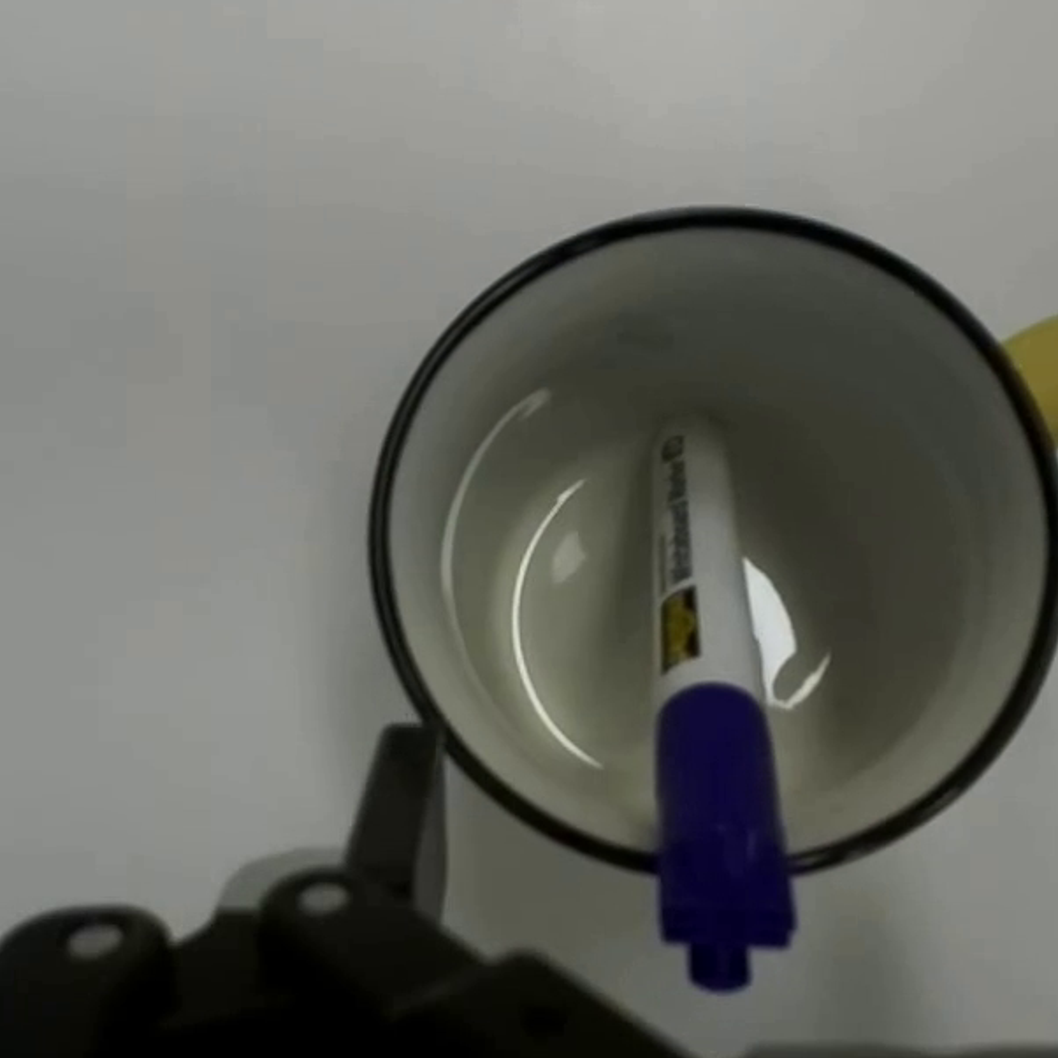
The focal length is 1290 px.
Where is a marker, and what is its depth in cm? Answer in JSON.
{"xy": [714, 666], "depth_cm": 17.2}
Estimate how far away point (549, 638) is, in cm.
24.7
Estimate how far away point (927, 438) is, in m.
0.192
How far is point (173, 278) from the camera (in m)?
0.279
